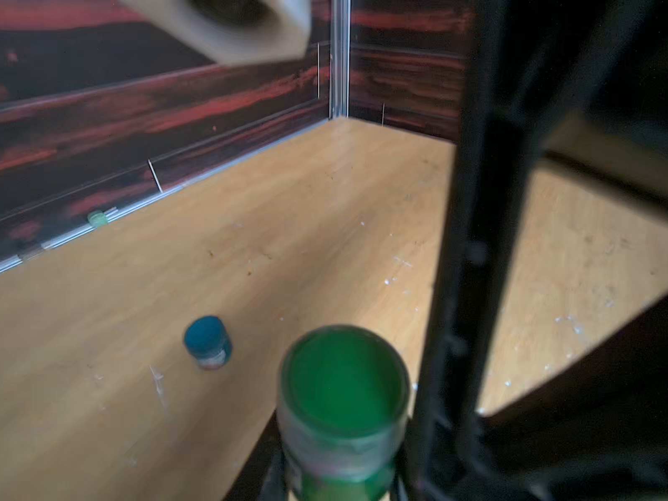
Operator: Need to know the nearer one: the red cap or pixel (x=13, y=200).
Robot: not in view
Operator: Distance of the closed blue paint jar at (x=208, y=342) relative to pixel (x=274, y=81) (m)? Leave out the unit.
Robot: 0.539
